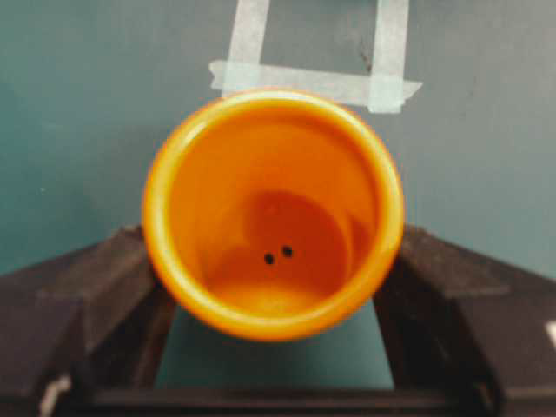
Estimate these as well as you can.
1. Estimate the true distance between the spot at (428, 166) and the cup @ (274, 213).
0.057 m.
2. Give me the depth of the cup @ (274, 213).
0.173 m.
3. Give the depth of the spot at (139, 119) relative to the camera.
0.195 m.
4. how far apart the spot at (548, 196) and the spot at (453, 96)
0.047 m.
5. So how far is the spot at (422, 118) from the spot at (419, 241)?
0.085 m.
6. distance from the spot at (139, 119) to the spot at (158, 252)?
0.089 m.
